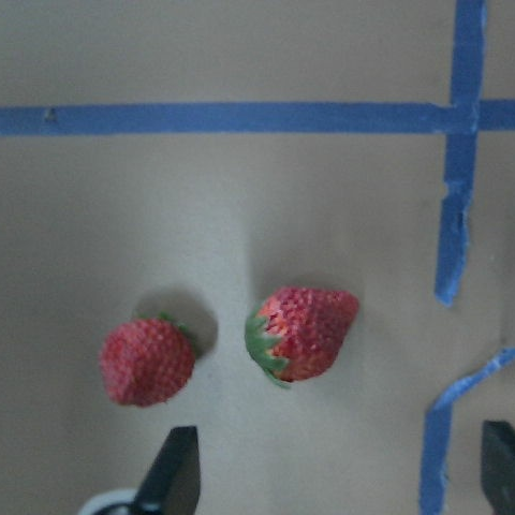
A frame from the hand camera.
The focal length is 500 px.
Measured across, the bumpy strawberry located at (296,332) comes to 3.8 centimetres.
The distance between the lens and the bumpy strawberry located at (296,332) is 15.5 centimetres.
